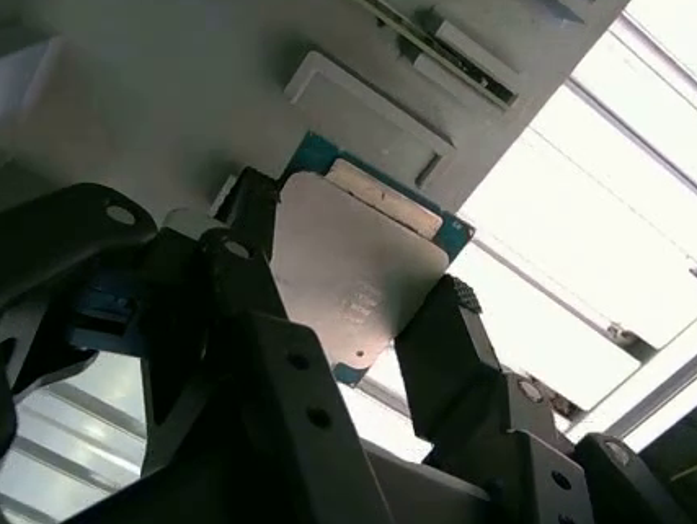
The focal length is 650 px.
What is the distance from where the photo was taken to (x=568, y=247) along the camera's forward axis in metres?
0.249

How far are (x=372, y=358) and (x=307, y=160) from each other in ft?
0.174

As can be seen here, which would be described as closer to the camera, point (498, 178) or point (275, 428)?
point (275, 428)

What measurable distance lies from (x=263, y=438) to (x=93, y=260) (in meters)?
0.041

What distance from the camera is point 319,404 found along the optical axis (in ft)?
0.268

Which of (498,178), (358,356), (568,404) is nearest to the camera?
(358,356)

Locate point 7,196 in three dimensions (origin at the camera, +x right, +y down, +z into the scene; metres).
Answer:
(-0.115, -0.022, 0.212)

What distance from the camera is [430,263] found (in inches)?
5.96

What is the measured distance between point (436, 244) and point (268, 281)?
54 mm

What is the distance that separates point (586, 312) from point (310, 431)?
212mm

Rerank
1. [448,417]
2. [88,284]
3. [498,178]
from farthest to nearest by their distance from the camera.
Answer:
[498,178]
[448,417]
[88,284]

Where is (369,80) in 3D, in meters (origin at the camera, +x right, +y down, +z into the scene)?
(0.007, -0.058, 0.211)

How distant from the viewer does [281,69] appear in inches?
8.22

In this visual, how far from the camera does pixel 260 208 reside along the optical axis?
0.439ft

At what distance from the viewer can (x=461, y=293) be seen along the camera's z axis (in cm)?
15.0

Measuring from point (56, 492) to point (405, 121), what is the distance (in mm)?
238

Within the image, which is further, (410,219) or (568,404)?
(568,404)

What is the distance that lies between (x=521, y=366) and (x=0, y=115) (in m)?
0.214

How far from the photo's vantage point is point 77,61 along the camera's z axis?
20.5cm

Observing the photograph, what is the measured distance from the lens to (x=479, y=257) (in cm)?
24.8

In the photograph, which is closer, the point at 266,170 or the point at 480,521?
the point at 480,521

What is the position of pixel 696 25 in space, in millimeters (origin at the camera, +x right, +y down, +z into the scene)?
(112, -76, 216)

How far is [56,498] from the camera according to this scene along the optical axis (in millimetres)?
299
